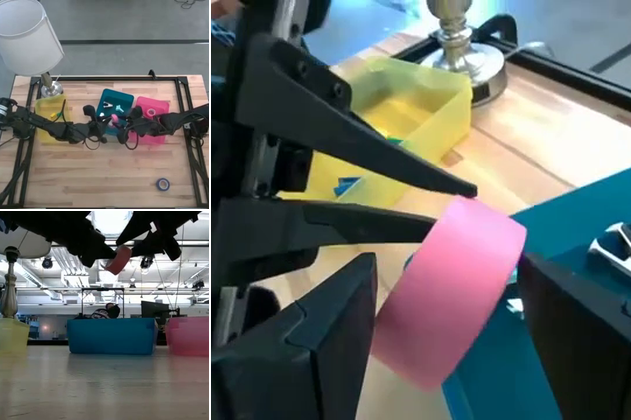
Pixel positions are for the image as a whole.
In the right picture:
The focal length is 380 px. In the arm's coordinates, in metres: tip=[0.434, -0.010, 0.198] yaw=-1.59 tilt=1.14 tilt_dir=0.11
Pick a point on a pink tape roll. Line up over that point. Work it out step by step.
Pink tape roll: at (451, 285)
Where the gripper would land: (456, 272)
Offset right in the image ≈ -0.001 m
Offset up in the image ≈ -0.007 m
Image right, in the arm's axes = (cos(yaw), sin(yaw)) = (cos(-1.59), sin(-1.59)) = (-0.019, -1.000)
Image up, in the arm's axes = (-sin(yaw), cos(yaw)) = (1.000, -0.019)
Move = offset right × image right + offset up × image up = -0.001 × (-0.019, -1.000) + (-0.007) × (1.000, -0.019) = (-0.007, 0.001) m
Target = tip + move = (0.434, -0.010) + (-0.007, 0.001) = (0.427, -0.009) m
Length of the move = √((-0.007)² + 0.001²) = 0.007 m
Lined up already (within 0.02 m)? 0.007 < 0.02, so yes
